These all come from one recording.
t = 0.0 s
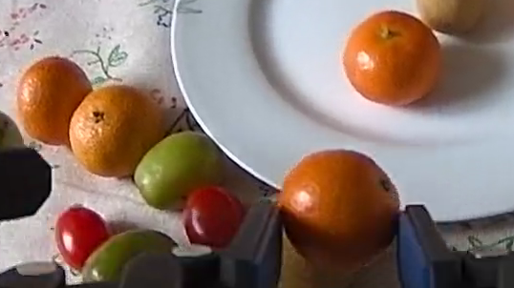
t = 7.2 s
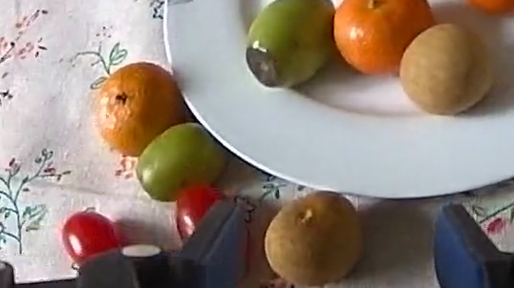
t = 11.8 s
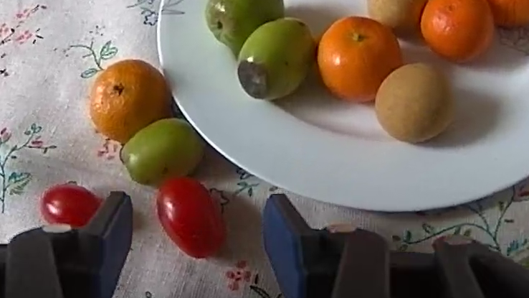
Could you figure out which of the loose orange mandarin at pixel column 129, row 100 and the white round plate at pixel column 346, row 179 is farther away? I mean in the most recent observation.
The loose orange mandarin.
